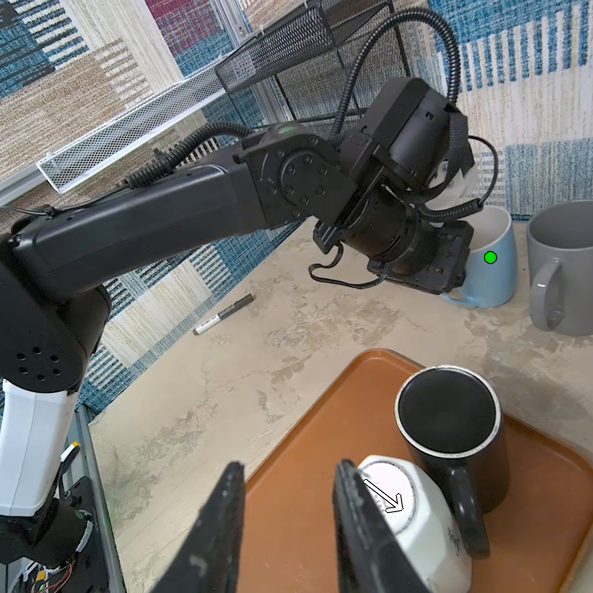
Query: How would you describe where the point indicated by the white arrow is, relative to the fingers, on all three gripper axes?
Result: Using the gripper's own axes, the move from the fingertips to the point indicated by the white arrow is 7.6 cm right, 13.4 cm down and 7.6 cm forward.
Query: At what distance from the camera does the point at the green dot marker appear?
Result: The depth of the point at the green dot marker is 37.6 cm.
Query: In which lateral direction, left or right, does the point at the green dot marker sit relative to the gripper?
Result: Horizontally, the point at the green dot marker is offset from the gripper to the right.
